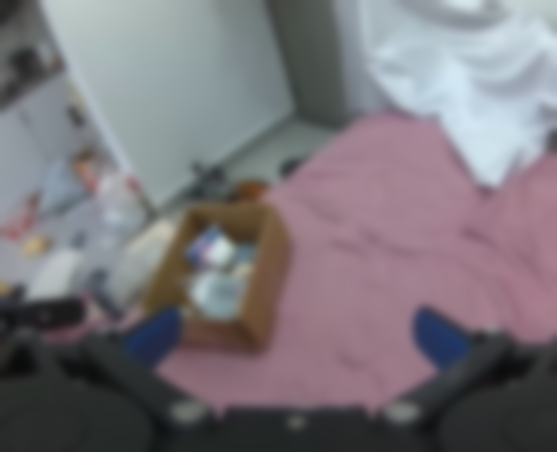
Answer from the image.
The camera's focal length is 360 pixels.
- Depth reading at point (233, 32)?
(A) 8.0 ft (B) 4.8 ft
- (B)
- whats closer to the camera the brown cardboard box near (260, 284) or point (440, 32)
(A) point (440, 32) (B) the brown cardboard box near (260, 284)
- (B)
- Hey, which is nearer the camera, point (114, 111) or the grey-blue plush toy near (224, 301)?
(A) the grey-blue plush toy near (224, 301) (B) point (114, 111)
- (A)
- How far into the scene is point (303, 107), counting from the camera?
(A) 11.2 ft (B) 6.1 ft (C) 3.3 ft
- (B)
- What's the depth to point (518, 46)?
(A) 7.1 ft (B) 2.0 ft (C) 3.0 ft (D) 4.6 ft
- (B)
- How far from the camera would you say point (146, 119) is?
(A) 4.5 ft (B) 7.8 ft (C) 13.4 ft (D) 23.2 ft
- (A)
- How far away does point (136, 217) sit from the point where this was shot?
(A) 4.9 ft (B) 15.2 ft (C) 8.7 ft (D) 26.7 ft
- (A)
